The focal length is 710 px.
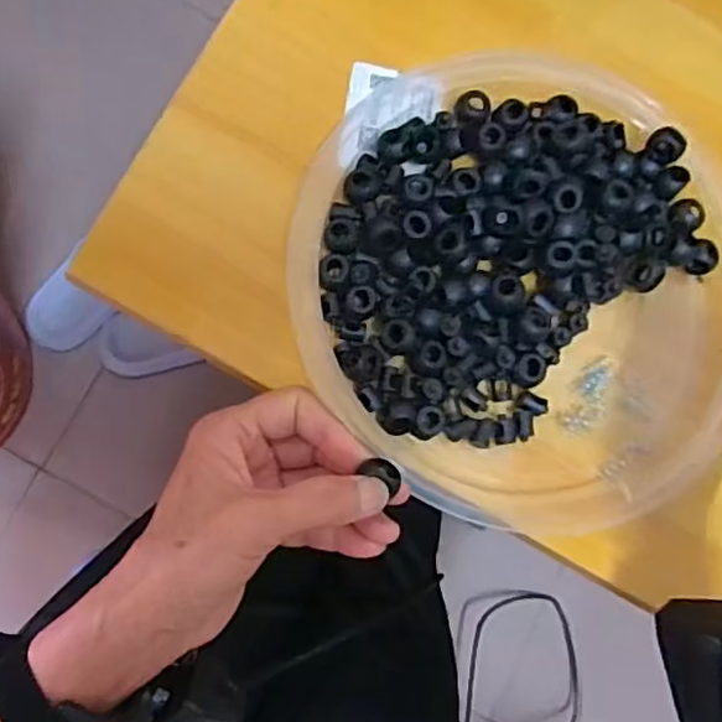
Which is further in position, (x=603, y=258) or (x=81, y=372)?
(x=81, y=372)

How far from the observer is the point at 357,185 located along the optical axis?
0.367 meters

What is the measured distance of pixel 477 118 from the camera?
39.7 cm

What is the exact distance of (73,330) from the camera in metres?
0.809

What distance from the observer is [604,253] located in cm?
39.7

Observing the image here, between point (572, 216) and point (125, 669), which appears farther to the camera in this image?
point (572, 216)

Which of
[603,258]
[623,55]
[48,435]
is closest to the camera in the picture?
[603,258]

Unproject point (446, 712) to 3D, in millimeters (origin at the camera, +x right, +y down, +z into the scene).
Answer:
(58, 246, 491)

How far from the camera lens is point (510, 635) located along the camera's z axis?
868mm

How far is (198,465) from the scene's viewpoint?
0.894 feet

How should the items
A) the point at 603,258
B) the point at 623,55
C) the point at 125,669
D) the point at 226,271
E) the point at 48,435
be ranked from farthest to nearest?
the point at 48,435, the point at 623,55, the point at 603,258, the point at 226,271, the point at 125,669

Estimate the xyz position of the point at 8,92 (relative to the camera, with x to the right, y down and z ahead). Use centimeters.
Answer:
(-45.5, -34.3, 89.9)

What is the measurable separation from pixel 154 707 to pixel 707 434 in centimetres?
29.2

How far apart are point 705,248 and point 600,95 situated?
94mm

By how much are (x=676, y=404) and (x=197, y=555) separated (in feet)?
0.848

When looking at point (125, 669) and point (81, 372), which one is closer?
point (125, 669)

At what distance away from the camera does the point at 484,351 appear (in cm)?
36.6

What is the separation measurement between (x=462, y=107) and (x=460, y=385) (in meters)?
0.143

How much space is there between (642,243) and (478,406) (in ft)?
0.391

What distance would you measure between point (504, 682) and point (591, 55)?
67.9 cm

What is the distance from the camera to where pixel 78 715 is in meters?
0.245

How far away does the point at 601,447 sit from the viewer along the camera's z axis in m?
0.384

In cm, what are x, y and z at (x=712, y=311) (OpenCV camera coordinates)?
(17.3, -2.1, 41.2)
